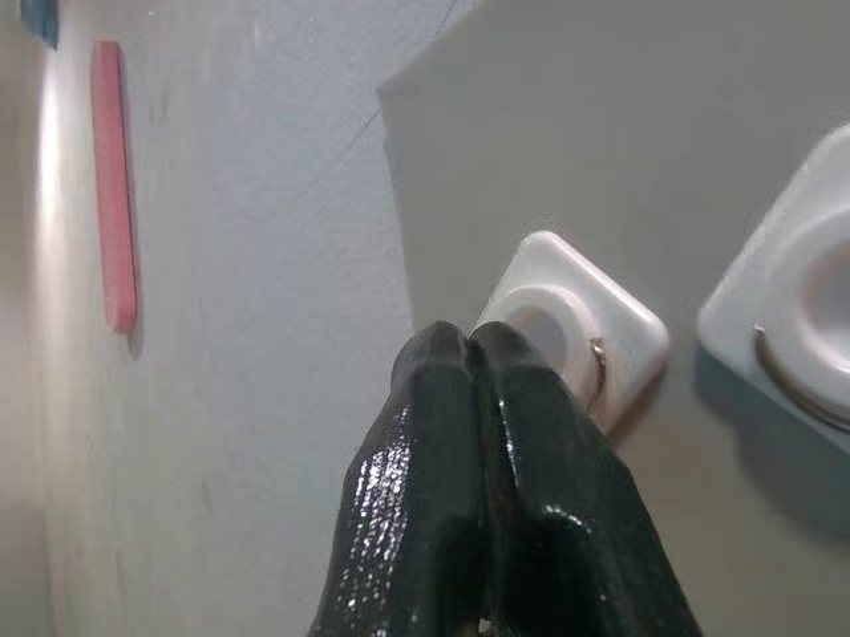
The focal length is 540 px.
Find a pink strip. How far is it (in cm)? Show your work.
Location: (110, 151)
Opposite edges: (103, 41), (122, 334)
Apparent size = √((122 − 103)² + (334 − 41)²) = 294 px
Actual size ≈ 26.1 cm
Depth = focal length × actual size ÷ apparent size = 540 × 26.1 ÷ 294 = 47.9 cm
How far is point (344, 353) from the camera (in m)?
0.20
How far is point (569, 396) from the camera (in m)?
0.07
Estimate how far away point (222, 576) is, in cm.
29.9
